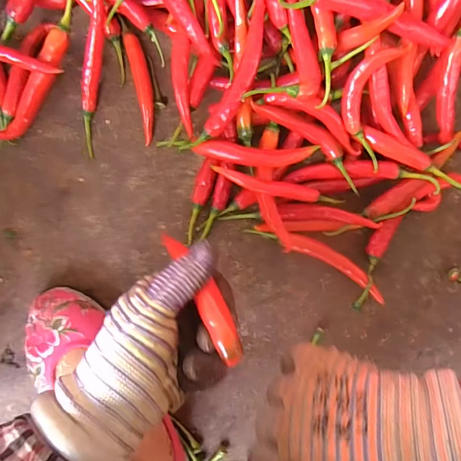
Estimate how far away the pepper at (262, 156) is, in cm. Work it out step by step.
Edge pixels: (192, 148), (312, 154)
True size ≈ 11.2 cm
Size in pixels = √((312 - 192)² + (154 - 148)²) = 120 px
Focal length ≈ 410 px
Depth = focal length × true size / size in pixels = 410 × 11.2 / 120 = 38.3 cm
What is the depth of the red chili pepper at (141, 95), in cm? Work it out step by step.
Edge pixels: (128, 31), (152, 140)
True size ≈ 10.8 cm
Size in pixels = √((152 - 128)² + (140 - 31)²) = 112 px
Depth = focal length × true size / size in pixels = 410 × 10.8 / 112 = 39.5 cm
